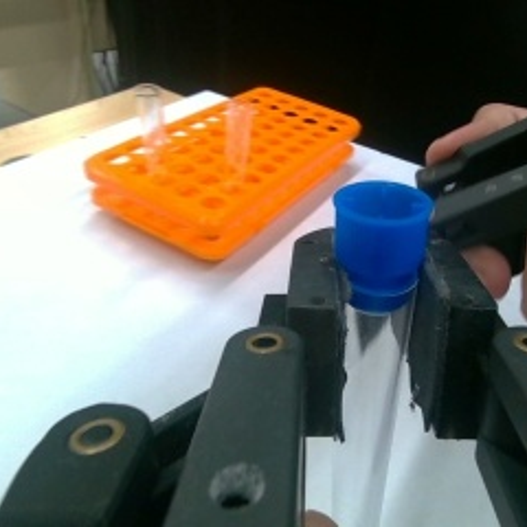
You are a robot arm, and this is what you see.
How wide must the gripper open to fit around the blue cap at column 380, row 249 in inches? about 0.7 in
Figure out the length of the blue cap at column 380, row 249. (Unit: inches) about 1.1 in
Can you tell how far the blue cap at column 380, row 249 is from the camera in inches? about 3.5 in
